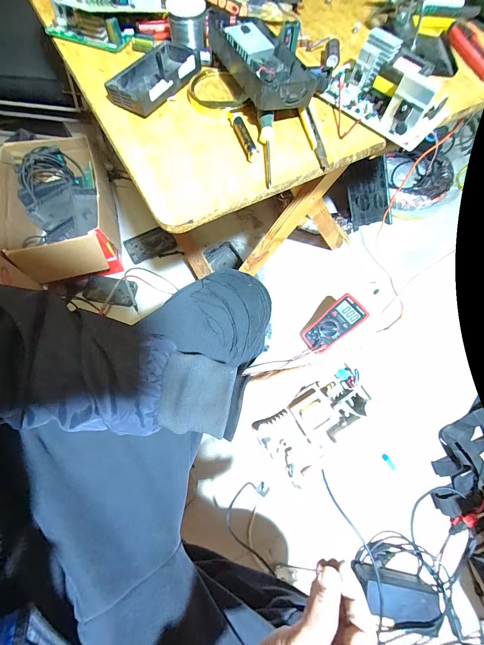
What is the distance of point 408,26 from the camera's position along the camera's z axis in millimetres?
418

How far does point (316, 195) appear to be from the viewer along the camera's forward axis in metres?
0.564

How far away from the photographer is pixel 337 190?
1023 mm

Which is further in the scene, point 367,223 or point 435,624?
point 367,223

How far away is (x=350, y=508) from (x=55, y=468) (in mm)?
686

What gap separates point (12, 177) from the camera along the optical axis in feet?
2.627

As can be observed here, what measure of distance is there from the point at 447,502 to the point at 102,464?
30.90 inches

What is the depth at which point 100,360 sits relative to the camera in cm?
25.8

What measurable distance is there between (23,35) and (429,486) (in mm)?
1459

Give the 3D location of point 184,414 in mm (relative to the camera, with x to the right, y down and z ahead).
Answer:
(-59, 93, 280)

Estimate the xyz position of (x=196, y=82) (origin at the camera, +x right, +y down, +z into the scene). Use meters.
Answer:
(-0.064, -0.337, 0.387)

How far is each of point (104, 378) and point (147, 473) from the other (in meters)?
0.136

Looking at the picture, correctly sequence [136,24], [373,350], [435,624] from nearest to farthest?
[136,24] → [435,624] → [373,350]

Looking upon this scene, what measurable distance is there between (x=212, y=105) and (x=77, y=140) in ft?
2.208

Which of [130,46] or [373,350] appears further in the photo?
[373,350]

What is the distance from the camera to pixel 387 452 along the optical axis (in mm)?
731

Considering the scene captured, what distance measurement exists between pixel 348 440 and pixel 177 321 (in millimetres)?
621

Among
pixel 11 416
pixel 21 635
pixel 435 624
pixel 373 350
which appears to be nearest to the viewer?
pixel 21 635

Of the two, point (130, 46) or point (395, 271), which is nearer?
point (130, 46)

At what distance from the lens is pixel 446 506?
0.656 m

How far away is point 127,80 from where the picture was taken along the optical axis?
0.371 metres

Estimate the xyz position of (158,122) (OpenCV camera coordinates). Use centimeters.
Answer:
(-11.1, -26.6, 36.6)

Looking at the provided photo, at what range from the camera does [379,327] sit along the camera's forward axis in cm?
85.7
